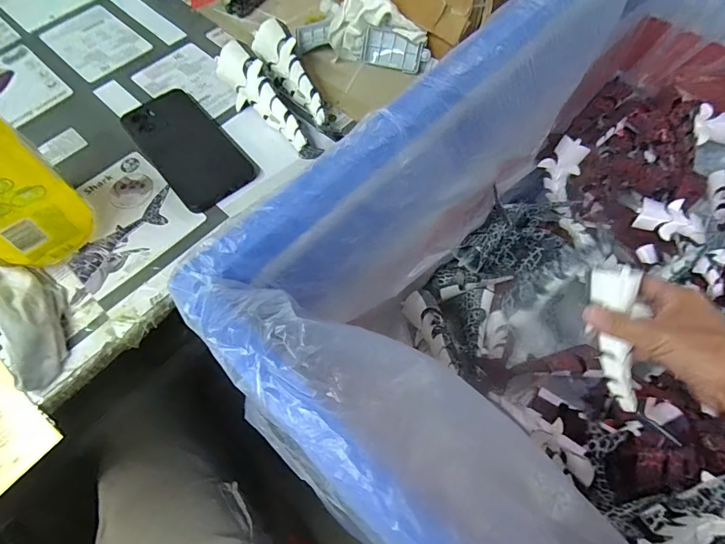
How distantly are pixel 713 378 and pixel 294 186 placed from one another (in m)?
0.361

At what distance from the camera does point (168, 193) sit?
1.380ft

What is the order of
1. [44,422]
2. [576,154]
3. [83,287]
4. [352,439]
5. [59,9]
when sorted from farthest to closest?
[576,154]
[59,9]
[83,287]
[44,422]
[352,439]

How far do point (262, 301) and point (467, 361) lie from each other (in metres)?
0.414

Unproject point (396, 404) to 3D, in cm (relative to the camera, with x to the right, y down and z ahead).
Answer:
(1.9, 7.3, 23.2)

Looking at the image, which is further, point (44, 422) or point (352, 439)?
point (44, 422)

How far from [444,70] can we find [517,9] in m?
0.102

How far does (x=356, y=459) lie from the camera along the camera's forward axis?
0.205 meters

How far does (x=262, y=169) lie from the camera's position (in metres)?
0.423

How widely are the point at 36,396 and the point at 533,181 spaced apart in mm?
733

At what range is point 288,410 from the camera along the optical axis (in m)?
0.223

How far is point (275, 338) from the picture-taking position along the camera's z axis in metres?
0.242

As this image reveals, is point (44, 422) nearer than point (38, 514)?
Yes

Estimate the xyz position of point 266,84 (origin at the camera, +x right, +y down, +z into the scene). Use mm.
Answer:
(-101, -197, 442)

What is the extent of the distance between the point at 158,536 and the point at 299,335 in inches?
14.74

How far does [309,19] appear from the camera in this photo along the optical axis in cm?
53.3

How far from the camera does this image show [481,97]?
36.9 centimetres

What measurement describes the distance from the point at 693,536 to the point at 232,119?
640 mm

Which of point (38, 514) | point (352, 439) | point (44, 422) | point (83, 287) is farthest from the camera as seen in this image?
point (38, 514)

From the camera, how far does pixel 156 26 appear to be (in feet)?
1.804

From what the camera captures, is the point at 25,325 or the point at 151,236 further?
the point at 151,236

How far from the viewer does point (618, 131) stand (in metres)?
0.727

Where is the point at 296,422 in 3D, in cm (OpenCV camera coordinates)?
(-3.4, 7.8, 21.9)
